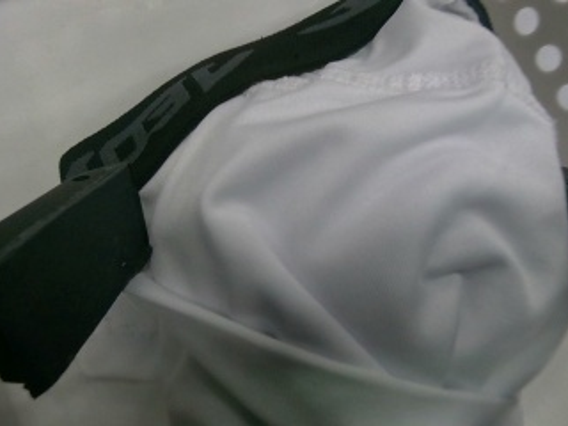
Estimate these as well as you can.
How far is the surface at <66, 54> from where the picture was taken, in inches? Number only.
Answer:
5.2
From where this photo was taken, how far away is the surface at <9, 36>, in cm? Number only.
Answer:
13.1
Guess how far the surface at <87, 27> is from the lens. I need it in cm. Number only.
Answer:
13.5
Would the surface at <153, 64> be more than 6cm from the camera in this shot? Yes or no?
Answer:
Yes
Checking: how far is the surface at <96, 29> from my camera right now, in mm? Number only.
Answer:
135
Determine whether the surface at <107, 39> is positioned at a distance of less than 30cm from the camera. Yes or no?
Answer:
Yes
